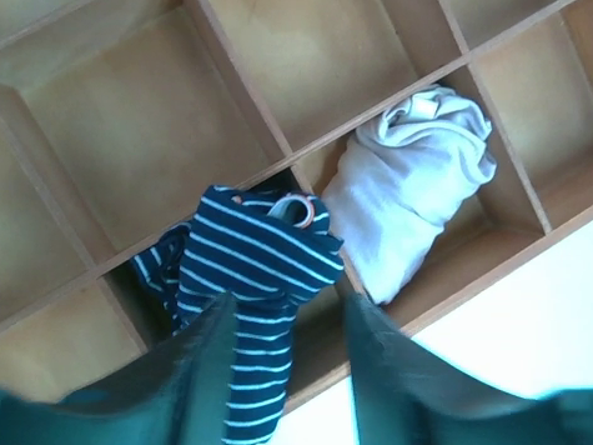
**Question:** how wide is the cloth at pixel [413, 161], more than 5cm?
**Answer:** yep

